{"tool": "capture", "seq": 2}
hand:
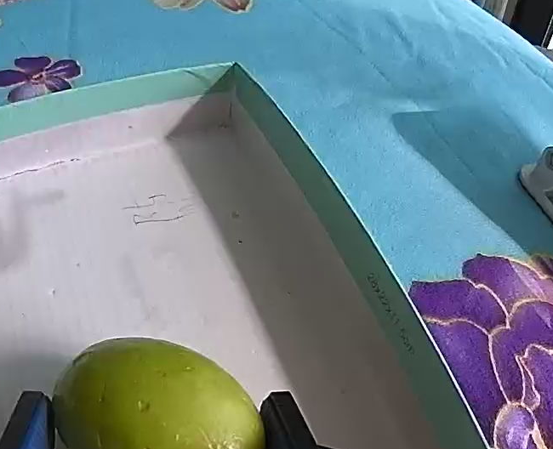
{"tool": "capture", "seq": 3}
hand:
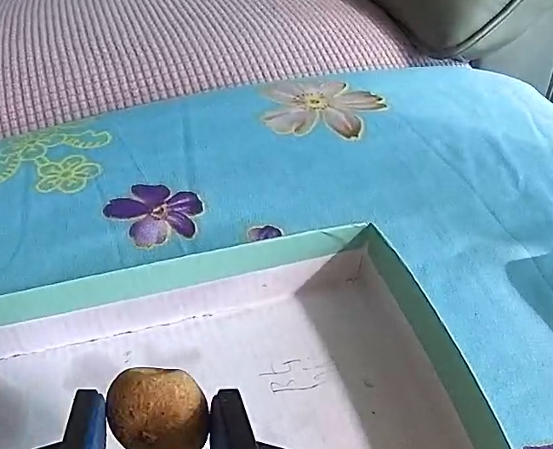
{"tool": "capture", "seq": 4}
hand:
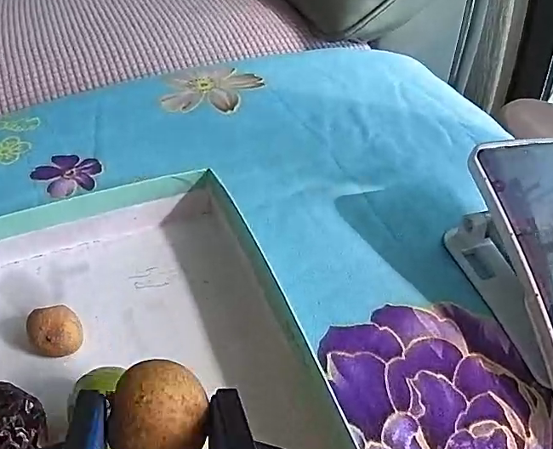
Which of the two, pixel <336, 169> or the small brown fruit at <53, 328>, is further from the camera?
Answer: pixel <336, 169>
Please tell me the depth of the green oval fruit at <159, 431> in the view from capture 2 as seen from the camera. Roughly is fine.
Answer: 0.09 m
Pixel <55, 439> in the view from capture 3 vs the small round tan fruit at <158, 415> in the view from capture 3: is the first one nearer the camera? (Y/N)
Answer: N
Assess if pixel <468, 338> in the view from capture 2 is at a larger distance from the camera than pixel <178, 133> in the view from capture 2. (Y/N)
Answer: N
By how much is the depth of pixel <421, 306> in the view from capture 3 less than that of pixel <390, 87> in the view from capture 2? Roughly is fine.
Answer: 0.07 m
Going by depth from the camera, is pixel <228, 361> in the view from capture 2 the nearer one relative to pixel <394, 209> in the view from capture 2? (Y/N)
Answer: Y
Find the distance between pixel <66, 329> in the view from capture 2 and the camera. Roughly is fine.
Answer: 0.14 m
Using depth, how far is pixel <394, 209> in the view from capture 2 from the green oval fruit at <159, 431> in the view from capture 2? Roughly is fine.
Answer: 0.13 m
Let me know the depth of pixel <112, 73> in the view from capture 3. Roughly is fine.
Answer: 0.36 m
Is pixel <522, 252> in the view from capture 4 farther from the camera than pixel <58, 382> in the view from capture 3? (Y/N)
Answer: Y
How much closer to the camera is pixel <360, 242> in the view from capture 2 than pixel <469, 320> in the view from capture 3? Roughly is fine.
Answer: 0.05 m
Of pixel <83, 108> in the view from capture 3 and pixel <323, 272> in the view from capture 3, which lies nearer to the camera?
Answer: pixel <323, 272> in the view from capture 3
